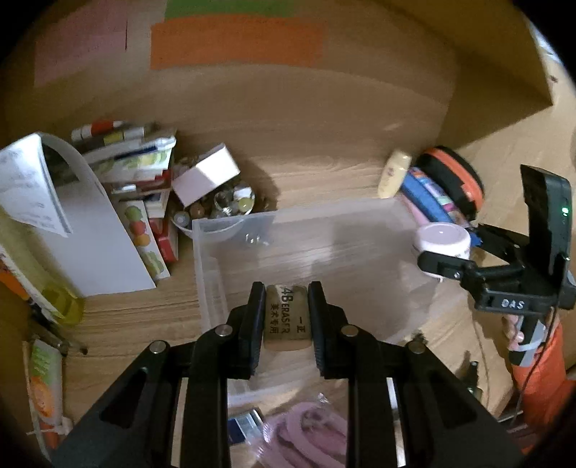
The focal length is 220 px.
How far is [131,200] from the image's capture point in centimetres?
16.2

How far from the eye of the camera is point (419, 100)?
29.7 cm

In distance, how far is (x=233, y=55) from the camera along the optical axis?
0.607 ft

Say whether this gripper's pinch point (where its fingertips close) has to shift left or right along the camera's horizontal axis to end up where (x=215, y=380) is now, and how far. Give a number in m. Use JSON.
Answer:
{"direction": "left", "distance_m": 0.021}

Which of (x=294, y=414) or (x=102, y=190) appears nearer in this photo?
(x=102, y=190)

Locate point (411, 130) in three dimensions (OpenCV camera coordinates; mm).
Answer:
(238, -196, 345)

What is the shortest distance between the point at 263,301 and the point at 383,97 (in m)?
0.346

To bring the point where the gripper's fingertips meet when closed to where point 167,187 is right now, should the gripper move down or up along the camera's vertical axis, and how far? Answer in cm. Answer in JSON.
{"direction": "up", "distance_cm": 7.6}

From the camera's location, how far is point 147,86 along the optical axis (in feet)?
0.559

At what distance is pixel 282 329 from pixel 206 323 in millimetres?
63

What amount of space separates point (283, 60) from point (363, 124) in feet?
0.544

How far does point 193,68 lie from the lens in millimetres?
180

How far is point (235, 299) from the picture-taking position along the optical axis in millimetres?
229

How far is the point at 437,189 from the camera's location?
332 millimetres

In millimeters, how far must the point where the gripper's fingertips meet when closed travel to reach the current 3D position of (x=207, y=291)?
65

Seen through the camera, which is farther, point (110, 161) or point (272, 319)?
point (110, 161)

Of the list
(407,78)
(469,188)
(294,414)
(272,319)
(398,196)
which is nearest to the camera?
(272,319)

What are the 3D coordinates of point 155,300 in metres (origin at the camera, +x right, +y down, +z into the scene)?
(-0.150, 0.077, 0.211)

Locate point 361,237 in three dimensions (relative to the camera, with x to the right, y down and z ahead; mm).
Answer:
(110, 6, 319)

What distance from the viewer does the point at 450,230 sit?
0.551 ft

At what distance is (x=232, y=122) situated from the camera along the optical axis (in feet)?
0.816

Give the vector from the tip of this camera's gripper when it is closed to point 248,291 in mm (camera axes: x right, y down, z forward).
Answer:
(-43, 31, 107)

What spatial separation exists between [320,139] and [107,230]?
11.77 inches

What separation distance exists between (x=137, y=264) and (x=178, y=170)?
0.109 m

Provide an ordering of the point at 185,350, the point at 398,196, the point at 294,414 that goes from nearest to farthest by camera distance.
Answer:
the point at 185,350 → the point at 294,414 → the point at 398,196

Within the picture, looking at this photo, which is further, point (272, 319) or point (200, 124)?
point (200, 124)

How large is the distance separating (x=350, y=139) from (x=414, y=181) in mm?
143
